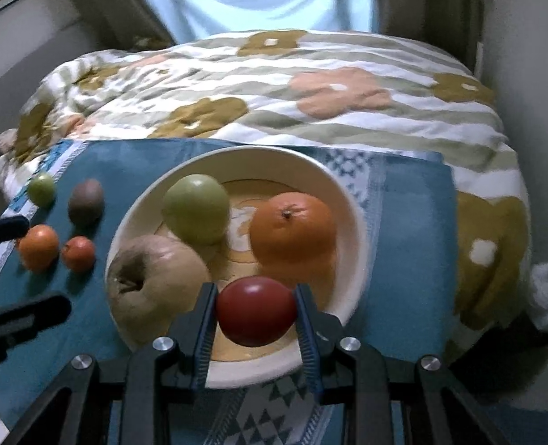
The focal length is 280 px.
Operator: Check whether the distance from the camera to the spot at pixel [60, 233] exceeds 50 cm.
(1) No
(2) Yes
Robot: (1)
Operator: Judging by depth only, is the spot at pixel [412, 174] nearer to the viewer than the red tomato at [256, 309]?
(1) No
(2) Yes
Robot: (1)
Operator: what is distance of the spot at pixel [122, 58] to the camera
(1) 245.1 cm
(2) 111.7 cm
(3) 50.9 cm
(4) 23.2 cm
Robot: (2)
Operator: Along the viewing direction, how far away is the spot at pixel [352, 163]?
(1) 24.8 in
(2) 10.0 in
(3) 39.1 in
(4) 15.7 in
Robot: (2)
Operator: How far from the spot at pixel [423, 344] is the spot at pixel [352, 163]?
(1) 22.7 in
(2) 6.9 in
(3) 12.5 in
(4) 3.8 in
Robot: (2)
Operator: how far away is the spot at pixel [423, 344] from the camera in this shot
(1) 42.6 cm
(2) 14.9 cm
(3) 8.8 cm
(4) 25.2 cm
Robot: (2)
